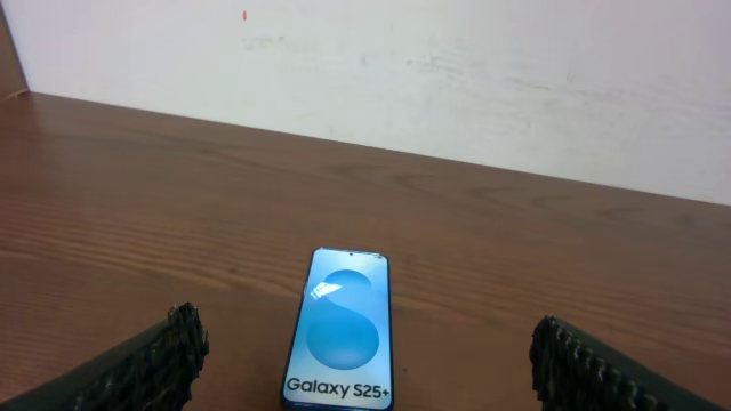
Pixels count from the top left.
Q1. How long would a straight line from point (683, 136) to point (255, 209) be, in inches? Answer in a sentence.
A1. distance from point (683, 136) to point (255, 209) is roughly 26.4 inches

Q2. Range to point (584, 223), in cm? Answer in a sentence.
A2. Point (584, 223) has a depth from the camera of 50.7 centimeters.

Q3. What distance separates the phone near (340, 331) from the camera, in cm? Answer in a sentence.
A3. From the lens, the phone near (340, 331) is about 28.5 centimeters away.

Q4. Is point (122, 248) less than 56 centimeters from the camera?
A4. Yes.

